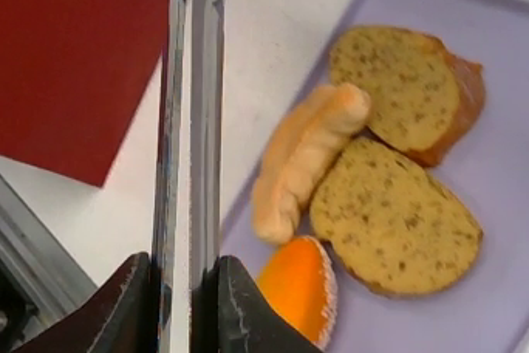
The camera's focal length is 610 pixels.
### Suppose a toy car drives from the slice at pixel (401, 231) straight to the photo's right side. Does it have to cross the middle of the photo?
No.

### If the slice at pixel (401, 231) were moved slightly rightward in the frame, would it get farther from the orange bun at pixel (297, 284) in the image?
Yes.

